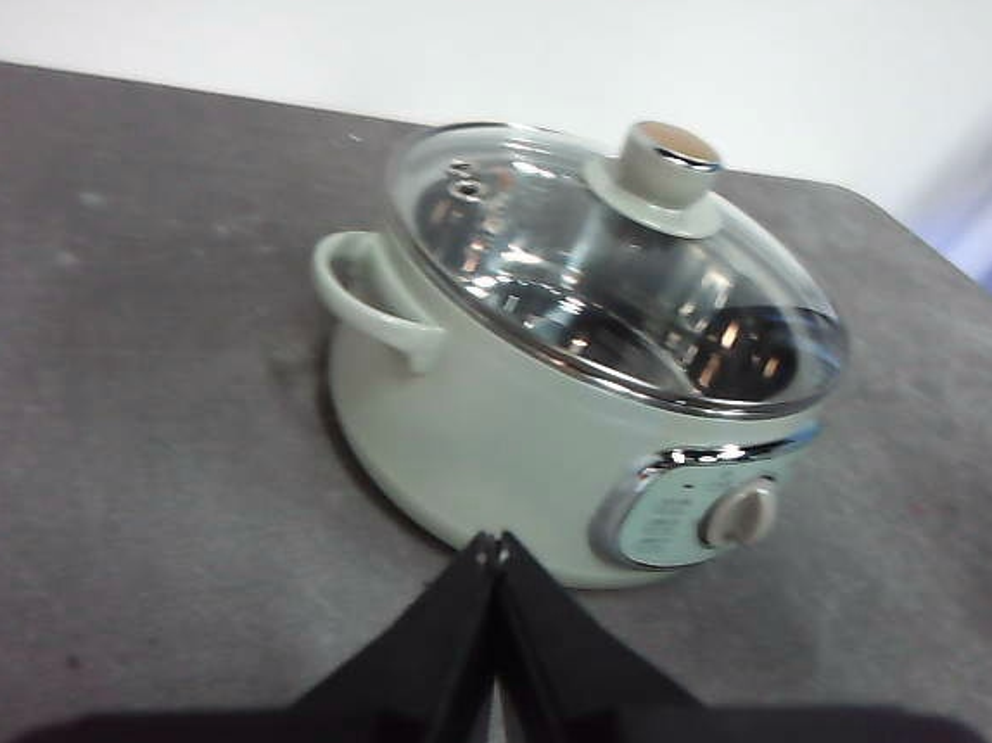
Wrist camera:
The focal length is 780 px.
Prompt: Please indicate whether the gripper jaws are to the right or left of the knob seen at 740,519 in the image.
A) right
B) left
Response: B) left

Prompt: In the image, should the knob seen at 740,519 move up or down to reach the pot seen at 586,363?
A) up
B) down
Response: A) up

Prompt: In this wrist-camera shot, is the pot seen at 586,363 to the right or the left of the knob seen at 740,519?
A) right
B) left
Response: B) left

